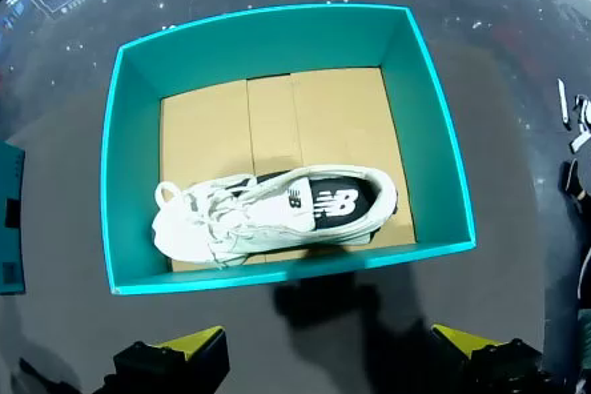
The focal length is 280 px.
**Which horizontal direction in the frame leads the tongue to the shoe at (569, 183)?
1) right
2) left**
1

**The shoe is fixed in place. Closer to the camera or farther from it: which way does the teal shoebox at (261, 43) have to go to reach it?
1) farther
2) closer**
1

**Is the white sneaker over 100 millimeters across?
1) No
2) Yes**
1

**Should the tongue go down or up in the frame in order to reach the teal shoebox?
1) up
2) down**
1

